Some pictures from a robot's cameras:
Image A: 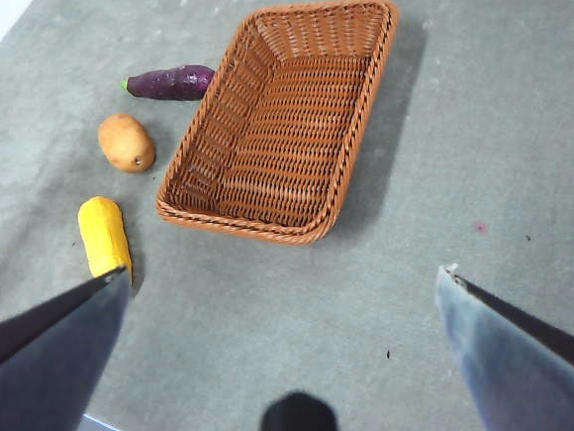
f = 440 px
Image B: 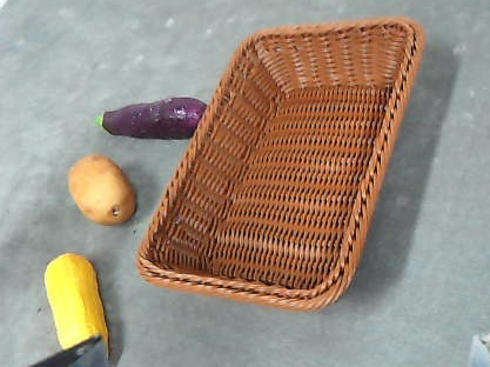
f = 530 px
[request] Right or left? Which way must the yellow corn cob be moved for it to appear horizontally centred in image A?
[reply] right
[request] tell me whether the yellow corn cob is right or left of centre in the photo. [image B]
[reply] left
